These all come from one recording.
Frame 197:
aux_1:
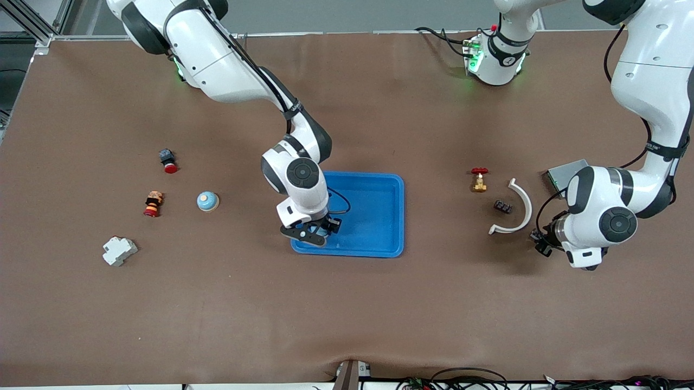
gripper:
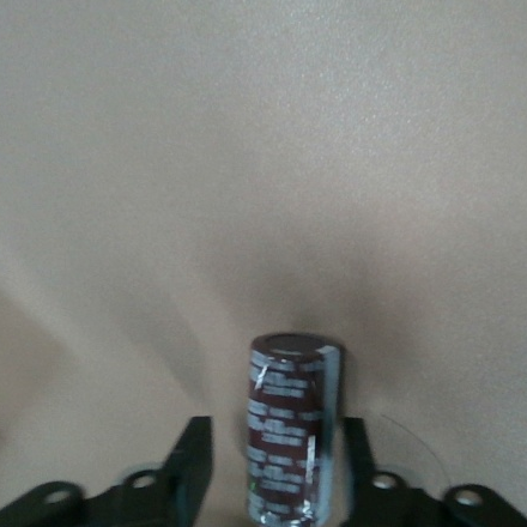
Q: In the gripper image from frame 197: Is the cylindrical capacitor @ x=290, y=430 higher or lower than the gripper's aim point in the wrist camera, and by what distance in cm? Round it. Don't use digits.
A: Two centimetres up.
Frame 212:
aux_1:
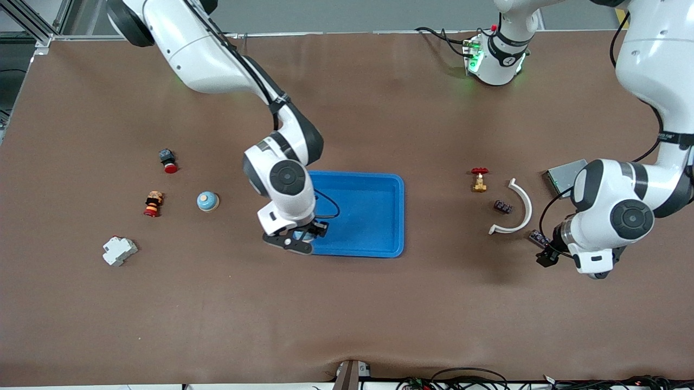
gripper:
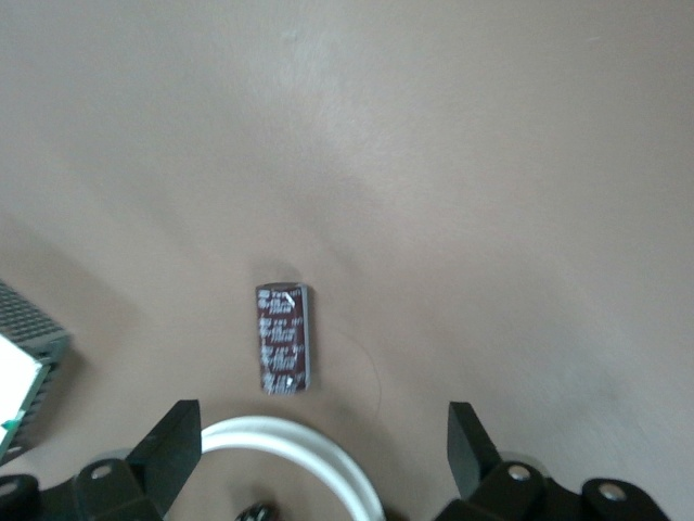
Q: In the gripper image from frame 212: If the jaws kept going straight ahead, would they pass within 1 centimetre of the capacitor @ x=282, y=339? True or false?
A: False.
